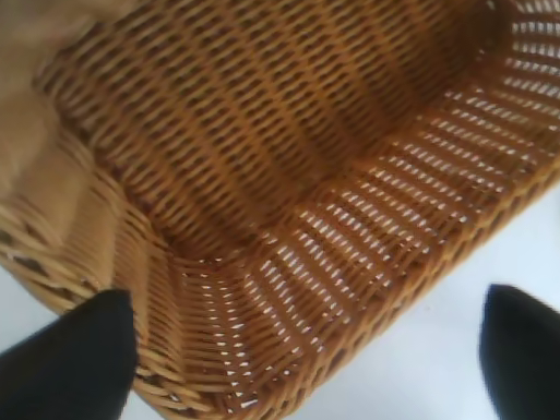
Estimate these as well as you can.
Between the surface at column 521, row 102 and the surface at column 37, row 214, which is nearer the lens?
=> The surface at column 37, row 214.
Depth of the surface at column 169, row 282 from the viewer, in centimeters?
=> 26.1 centimetres.
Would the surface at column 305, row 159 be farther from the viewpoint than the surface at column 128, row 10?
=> Yes.
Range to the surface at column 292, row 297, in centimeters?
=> 26.8 centimetres.
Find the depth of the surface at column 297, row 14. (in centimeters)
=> 27.6 centimetres.
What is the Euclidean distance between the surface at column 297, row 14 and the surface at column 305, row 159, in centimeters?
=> 7.2 centimetres.
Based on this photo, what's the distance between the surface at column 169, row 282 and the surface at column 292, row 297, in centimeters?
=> 5.7 centimetres.
